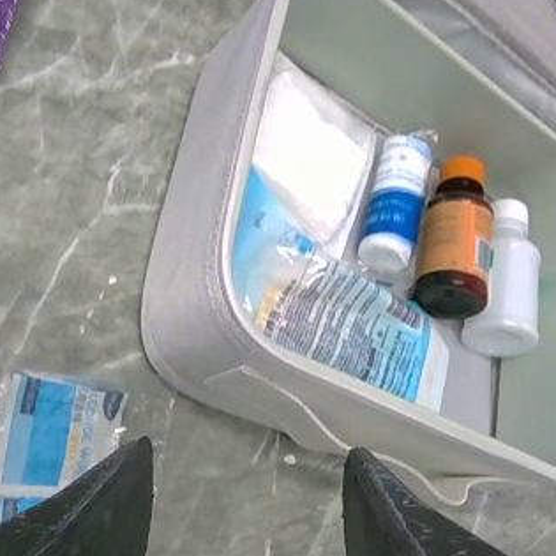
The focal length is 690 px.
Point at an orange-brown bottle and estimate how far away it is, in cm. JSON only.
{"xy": [456, 247], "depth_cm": 40.2}
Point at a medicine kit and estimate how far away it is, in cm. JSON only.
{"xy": [450, 45], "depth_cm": 38.4}
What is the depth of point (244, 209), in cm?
34.7
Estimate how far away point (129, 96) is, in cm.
35.3
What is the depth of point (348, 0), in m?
0.359
